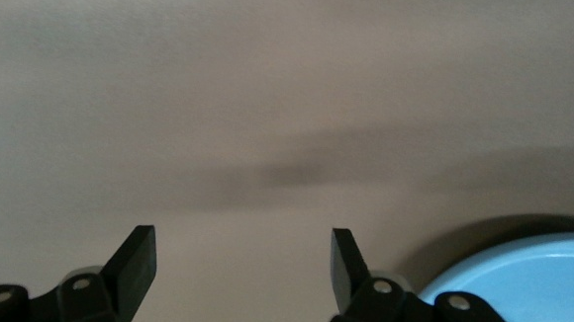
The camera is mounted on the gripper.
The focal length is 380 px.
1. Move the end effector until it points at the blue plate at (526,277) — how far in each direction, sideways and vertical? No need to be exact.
Right 16 cm / down 4 cm.
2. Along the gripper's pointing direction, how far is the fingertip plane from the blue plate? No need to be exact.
About 5 cm.
